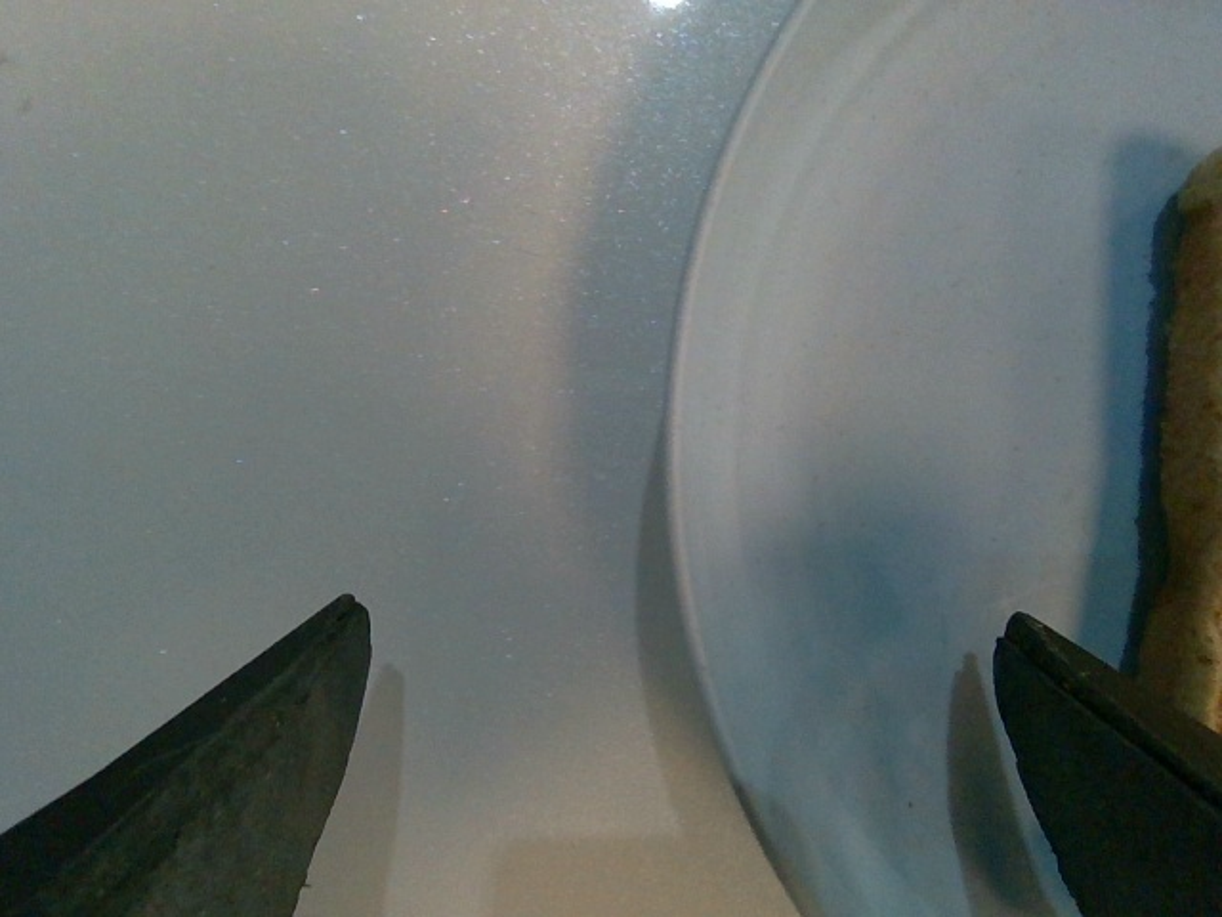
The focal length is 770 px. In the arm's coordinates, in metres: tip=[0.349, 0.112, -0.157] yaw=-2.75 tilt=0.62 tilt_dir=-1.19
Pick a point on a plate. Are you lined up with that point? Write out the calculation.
Plate: at (898, 480)
Where the gripper would land, going straight down: (665, 618)
Error right in the image ~ 0.034 m
Error up in the image ~ 0.022 m
Image right, in the arm's axes = (cos(yaw), sin(yaw)) = (cos(-2.75), sin(-2.75)) = (-0.924, -0.382)
Image up, in the arm's axes = (-sin(yaw), cos(yaw)) = (0.382, -0.924)
Move = error right * image right + error up * image up = 0.034 * (-0.924, -0.382) + 0.022 * (0.382, -0.924) = (-0.023, -0.033) m
New position = tip + move = (0.349, 0.112) + (-0.023, -0.033) = (0.326, 0.079) m
Distance to move = sqrt((-0.023)**2 + (-0.033)**2) = 0.040 m
Lined up (within 0.02 m)? 0.040 >= 0.02, so no
